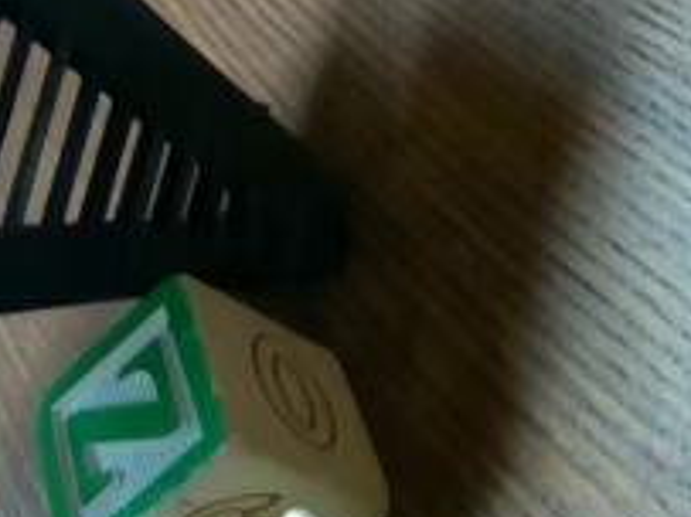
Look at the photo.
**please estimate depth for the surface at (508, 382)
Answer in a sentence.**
From the viewpoint of this photo, the surface at (508, 382) is 5.5 inches away.

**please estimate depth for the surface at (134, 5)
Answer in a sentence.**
From the viewpoint of this photo, the surface at (134, 5) is 5.8 inches away.

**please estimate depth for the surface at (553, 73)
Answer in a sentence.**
From the viewpoint of this photo, the surface at (553, 73) is 6.2 inches away.

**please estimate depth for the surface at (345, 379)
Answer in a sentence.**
From the viewpoint of this photo, the surface at (345, 379) is 6.2 inches away.

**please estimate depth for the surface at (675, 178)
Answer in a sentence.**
From the viewpoint of this photo, the surface at (675, 178) is 5.3 inches away.

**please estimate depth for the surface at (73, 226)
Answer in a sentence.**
From the viewpoint of this photo, the surface at (73, 226) is 5.8 inches away.

